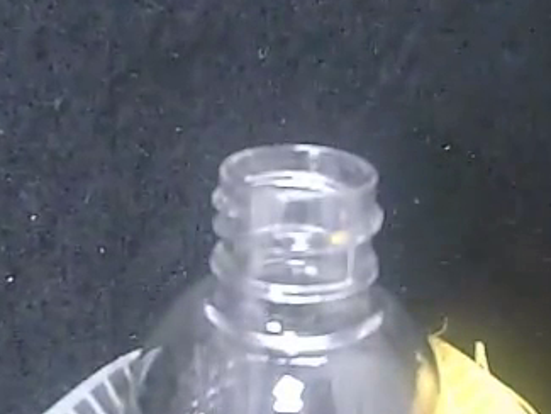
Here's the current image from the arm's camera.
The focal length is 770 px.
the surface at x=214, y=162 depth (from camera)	156mm
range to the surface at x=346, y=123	157mm
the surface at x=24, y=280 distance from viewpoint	155mm
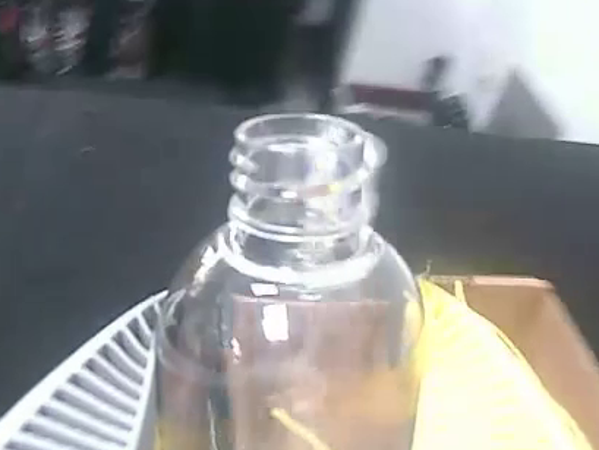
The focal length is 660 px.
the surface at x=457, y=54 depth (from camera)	1551mm
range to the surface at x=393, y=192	448mm
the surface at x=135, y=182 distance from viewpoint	415mm
